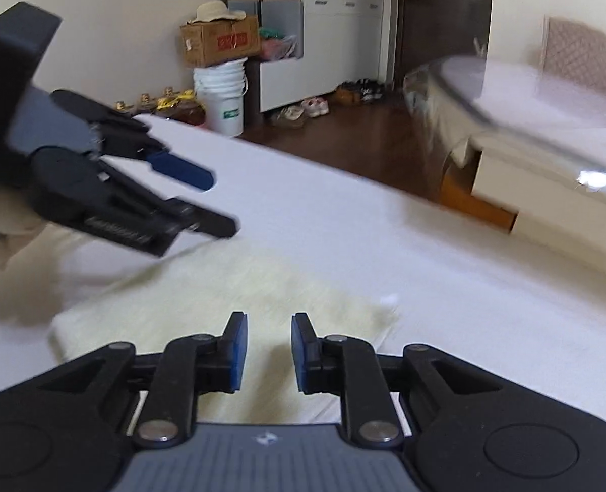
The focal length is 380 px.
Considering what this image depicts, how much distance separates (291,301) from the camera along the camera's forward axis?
8.07 inches

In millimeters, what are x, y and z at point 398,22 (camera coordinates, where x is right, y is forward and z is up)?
(896, 2852, 1983)

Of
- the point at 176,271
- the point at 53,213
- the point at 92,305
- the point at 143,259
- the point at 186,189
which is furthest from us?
the point at 186,189

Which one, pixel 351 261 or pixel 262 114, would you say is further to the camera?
pixel 262 114

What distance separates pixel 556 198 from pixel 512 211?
48 millimetres

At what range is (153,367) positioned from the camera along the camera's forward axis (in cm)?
8.5

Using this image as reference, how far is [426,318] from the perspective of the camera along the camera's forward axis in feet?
0.723

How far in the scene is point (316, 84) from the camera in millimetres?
2483

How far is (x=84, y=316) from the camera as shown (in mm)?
181

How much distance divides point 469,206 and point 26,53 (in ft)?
1.126

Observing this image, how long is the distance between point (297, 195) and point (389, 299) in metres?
0.145

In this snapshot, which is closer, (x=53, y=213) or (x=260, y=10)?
(x=53, y=213)

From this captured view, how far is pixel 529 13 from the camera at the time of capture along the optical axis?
3.761ft

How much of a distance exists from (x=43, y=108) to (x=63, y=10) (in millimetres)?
1745

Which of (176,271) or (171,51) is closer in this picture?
(176,271)

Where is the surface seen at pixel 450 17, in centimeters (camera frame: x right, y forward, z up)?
(127.7, 252.4, 187.5)

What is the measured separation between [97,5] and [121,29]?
198 millimetres

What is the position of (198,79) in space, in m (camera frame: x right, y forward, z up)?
(-0.566, 1.868, 0.920)

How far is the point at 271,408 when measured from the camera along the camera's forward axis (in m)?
0.159

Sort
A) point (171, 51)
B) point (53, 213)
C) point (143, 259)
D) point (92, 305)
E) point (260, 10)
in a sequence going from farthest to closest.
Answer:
point (260, 10) → point (171, 51) → point (143, 259) → point (92, 305) → point (53, 213)

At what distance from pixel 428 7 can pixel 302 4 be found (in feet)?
4.444

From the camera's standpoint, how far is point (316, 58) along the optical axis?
2.345 meters

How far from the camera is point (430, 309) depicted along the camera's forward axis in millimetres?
228
